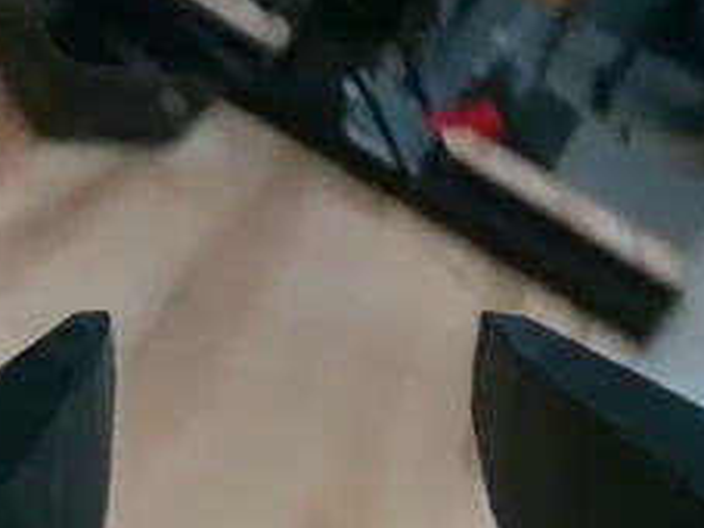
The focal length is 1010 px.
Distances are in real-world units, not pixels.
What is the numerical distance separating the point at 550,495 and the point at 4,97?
0.462 meters

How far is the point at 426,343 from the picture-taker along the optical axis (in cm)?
52.1

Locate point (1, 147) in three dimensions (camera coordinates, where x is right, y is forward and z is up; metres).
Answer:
(-0.167, 0.463, 0.055)

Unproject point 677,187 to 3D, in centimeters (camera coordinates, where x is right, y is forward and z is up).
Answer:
(110.7, 364.1, 27.0)

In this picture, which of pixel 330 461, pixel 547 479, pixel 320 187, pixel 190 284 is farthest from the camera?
pixel 320 187

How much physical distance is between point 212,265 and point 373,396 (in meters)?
0.096

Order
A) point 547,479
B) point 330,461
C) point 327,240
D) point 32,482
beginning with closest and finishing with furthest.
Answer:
point 32,482
point 547,479
point 330,461
point 327,240

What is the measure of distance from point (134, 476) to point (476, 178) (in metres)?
0.380

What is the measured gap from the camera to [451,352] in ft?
1.722

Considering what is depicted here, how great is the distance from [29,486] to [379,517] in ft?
1.133

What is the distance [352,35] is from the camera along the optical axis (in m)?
0.608

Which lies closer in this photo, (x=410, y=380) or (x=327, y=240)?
(x=410, y=380)

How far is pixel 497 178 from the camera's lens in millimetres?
698

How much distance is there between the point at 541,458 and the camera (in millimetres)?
94

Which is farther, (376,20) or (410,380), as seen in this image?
(376,20)

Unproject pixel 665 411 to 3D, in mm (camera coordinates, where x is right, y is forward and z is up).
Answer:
(25, 86, -12)

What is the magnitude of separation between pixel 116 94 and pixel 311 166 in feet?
0.530

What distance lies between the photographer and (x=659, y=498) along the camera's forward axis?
3.02 inches

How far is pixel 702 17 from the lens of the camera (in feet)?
13.477

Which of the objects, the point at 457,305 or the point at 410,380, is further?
the point at 457,305

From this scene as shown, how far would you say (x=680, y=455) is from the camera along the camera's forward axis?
0.078 meters

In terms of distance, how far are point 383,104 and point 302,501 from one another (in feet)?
1.077

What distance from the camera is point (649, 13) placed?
4.142 metres
